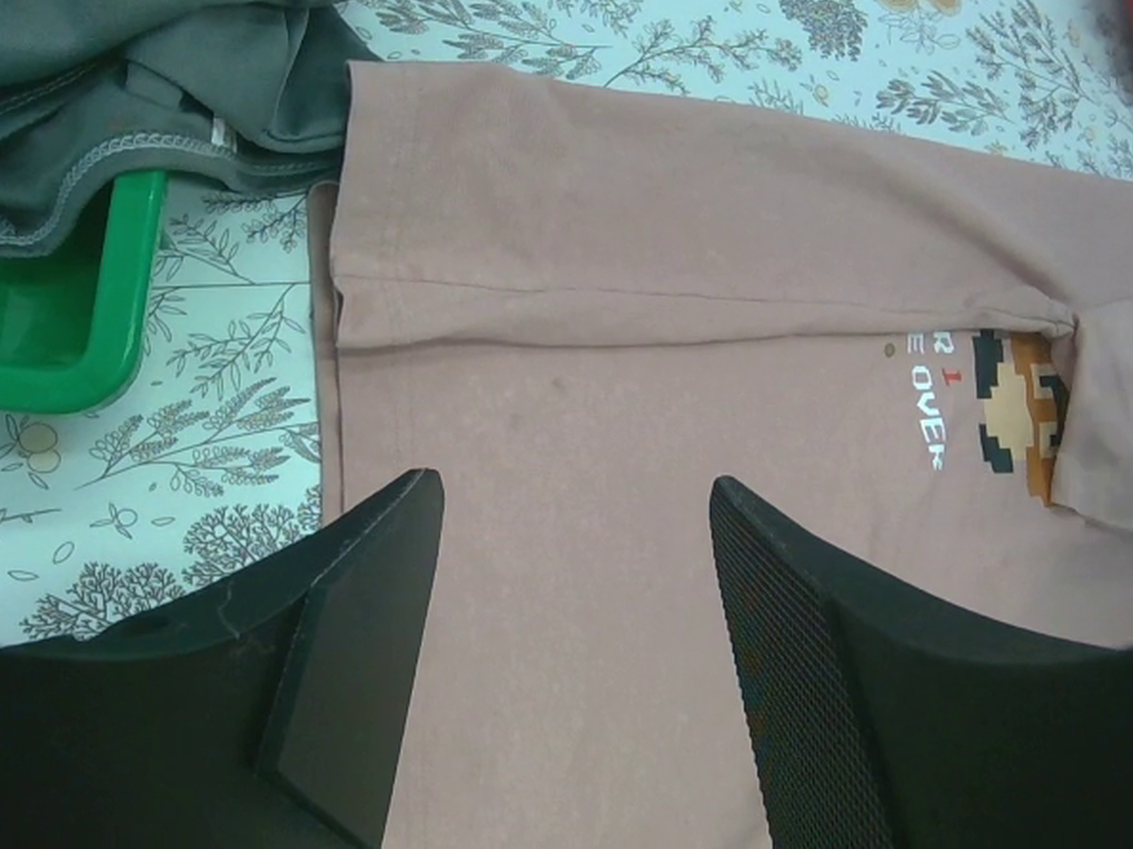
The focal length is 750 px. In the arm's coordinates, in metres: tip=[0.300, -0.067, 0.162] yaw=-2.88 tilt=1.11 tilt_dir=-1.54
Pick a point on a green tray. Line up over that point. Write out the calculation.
Green tray: pixel (63, 315)
Where the gripper would land: (413, 509)
Error right in the picture ≈ -0.117 m
Error up in the picture ≈ 0.060 m
Picture right, in the arm's axes = (cos(yaw), sin(yaw)) = (cos(-2.88), sin(-2.88)) = (-0.966, -0.259)
Picture up, in the arm's axes = (-sin(yaw), cos(yaw)) = (0.259, -0.966)
Move = error right × picture right + error up × picture up = -0.117 × (-0.966, -0.259) + 0.060 × (0.259, -0.966) = (0.129, -0.028) m
Goal = tip + move = (0.300, -0.067) + (0.129, -0.028) = (0.429, -0.095) m
Length of the move = √(0.129² + (-0.028)²) = 0.132 m
Already lined up (within 0.02 m)? 0.132 ≥ 0.02, so no
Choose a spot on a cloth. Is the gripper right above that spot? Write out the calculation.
Cloth: pixel (611, 300)
Where the gripper would land: (413, 509)
Error right in the picture ≈ 0.079 m
Error up in the picture ≈ 0.090 m
Picture right, in the arm's axes = (cos(yaw), sin(yaw)) = (cos(-2.88), sin(-2.88)) = (-0.966, -0.259)
Picture up, in the arm's axes = (-sin(yaw), cos(yaw)) = (0.259, -0.966)
Move = error right × picture right + error up × picture up = 0.079 × (-0.966, -0.259) + 0.090 × (0.259, -0.966) = (-0.053, -0.107) m
Goal = tip + move = (0.300, -0.067) + (-0.053, -0.107) = (0.247, -0.174) m
Length of the move = √((-0.053)² + (-0.107)²) = 0.119 m
Lined up (within 0.02 m)? 0.119 ≥ 0.02, so no
